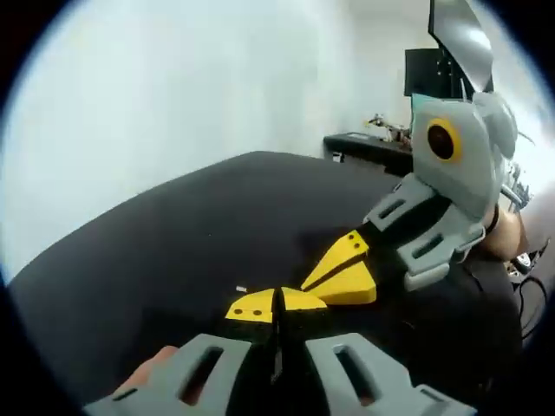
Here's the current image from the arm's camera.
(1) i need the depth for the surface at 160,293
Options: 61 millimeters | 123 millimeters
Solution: 123 millimeters
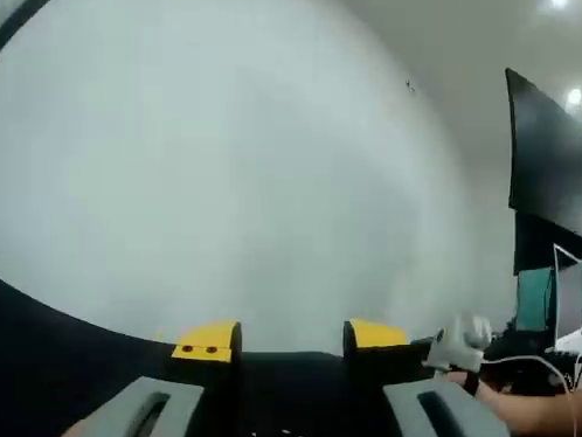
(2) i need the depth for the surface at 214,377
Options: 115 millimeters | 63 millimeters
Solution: 63 millimeters
